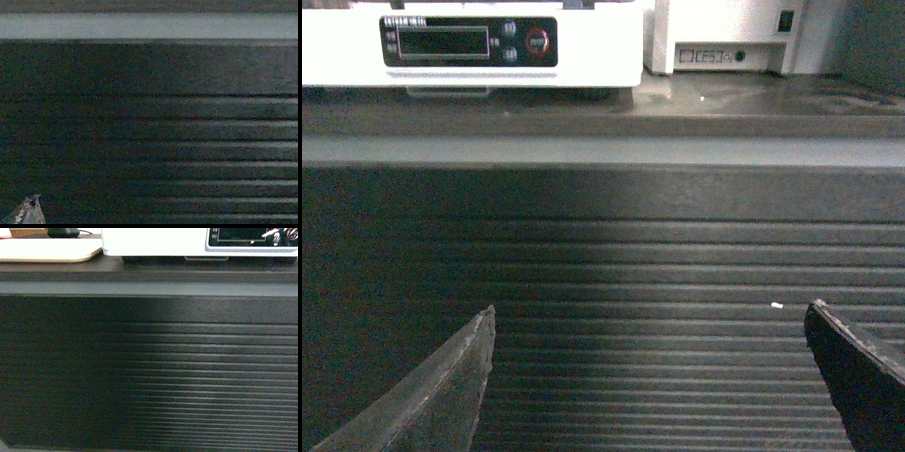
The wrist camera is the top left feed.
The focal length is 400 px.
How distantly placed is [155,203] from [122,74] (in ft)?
0.452

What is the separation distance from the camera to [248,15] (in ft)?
0.958

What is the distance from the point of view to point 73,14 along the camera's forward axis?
0.995 feet

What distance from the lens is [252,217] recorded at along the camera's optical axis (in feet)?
1.260

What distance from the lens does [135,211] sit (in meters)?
0.387

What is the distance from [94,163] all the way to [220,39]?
6.23 inches

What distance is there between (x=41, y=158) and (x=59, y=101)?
2.47 inches

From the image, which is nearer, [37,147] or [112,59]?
[112,59]

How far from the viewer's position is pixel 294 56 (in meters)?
0.299

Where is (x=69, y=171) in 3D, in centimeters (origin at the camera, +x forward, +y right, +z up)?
(36.9, -7.3, -5.5)

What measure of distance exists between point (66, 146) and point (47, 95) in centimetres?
5.1

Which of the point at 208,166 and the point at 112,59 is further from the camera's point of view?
the point at 208,166

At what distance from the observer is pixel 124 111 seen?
1.095ft

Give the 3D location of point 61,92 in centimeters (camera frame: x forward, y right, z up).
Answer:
(33.0, -7.2, 1.7)

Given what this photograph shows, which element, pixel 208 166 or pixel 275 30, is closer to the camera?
pixel 275 30

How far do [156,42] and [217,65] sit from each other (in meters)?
0.051

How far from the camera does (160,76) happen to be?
0.316 m

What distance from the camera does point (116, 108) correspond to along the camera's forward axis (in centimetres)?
33.3

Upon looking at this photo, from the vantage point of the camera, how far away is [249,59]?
30.2cm

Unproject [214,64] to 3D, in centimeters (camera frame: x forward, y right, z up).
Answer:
(30.7, 5.2, 3.7)

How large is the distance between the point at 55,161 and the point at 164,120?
0.360 ft
